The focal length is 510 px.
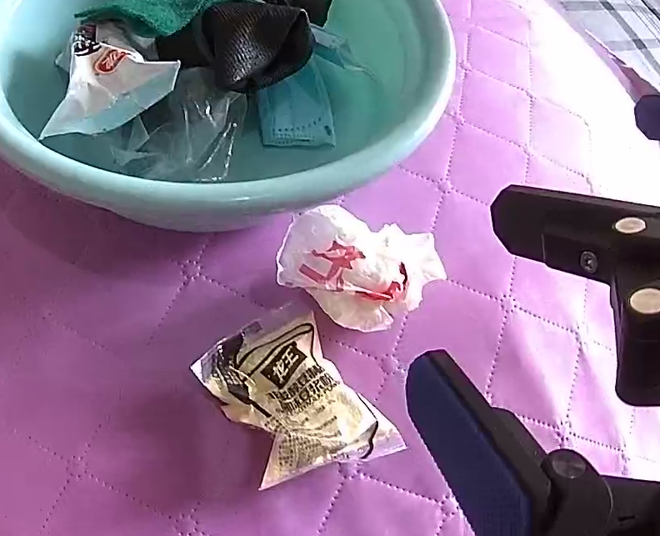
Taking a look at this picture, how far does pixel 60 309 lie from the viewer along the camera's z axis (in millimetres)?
240

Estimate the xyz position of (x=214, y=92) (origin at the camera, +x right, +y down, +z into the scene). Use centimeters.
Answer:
(-5.7, -9.0, 24.6)

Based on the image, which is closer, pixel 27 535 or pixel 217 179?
pixel 27 535

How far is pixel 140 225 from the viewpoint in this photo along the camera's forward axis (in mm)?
271

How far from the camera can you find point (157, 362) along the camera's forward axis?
244mm

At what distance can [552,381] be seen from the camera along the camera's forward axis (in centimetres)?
28.6

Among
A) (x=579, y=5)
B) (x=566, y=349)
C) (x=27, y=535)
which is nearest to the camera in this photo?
(x=27, y=535)

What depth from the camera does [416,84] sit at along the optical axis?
248 mm

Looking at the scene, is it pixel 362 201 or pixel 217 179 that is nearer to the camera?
pixel 217 179

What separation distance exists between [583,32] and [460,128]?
23.9 centimetres

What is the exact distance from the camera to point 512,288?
0.304 meters

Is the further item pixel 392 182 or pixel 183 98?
pixel 392 182

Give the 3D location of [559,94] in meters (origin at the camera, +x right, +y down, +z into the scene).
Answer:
(0.203, -0.135, 0.387)

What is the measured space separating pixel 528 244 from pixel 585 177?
27.5 cm

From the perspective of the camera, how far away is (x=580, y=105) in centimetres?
38.7

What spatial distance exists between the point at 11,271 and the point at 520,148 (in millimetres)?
344

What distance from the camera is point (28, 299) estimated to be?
0.776 ft

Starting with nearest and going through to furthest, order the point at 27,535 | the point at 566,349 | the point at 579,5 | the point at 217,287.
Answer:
the point at 27,535, the point at 217,287, the point at 566,349, the point at 579,5

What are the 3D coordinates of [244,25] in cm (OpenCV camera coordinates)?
(-3.9, -12.4, 23.9)

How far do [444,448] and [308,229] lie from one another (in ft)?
0.484

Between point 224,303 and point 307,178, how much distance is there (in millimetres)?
103

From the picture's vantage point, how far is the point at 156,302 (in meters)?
0.256

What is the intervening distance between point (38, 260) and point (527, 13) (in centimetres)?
46.7
